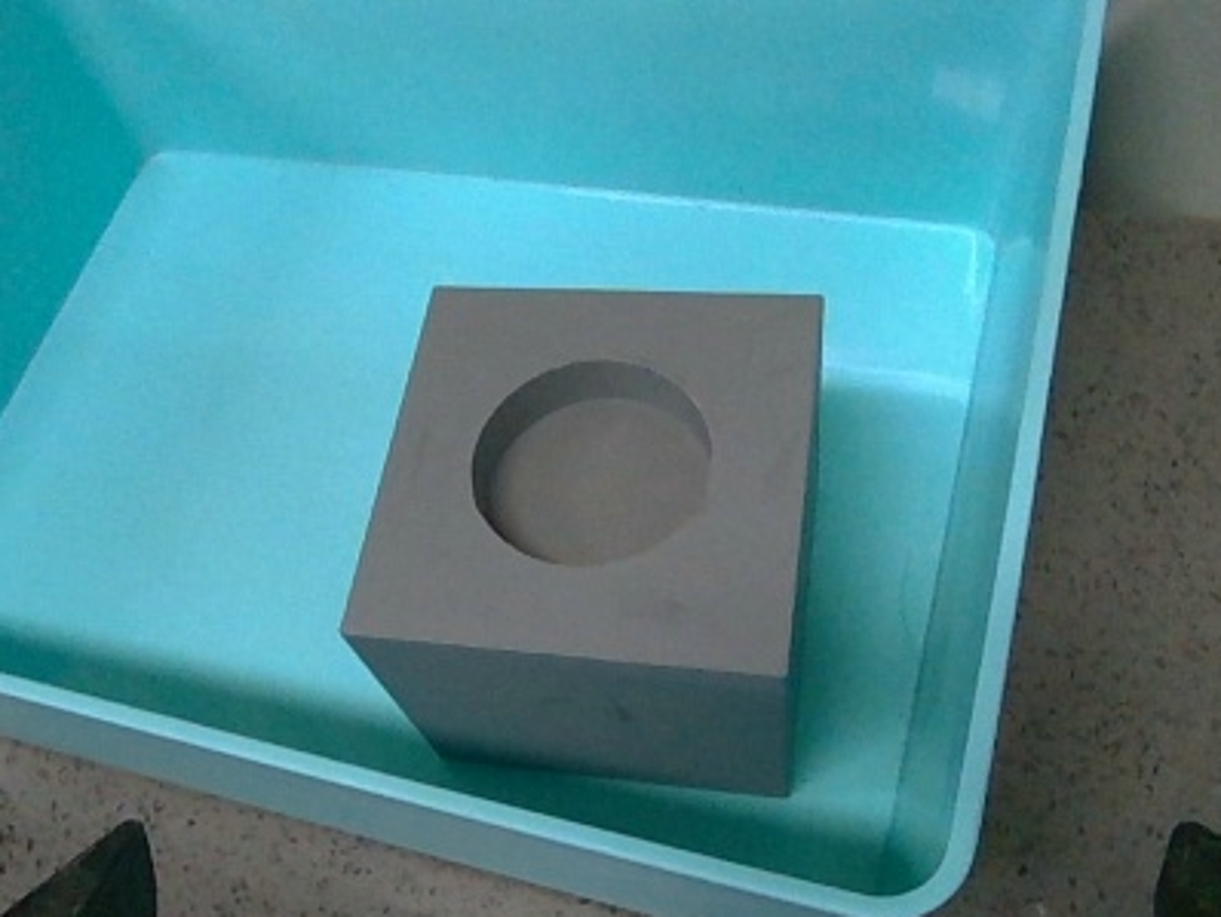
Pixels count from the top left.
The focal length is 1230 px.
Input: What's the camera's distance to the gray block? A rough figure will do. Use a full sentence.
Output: The camera sees the gray block at a depth of 255 millimeters.
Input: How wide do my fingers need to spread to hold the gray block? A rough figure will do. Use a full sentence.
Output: Width-wise, the gray block comes in at 89 millimeters.
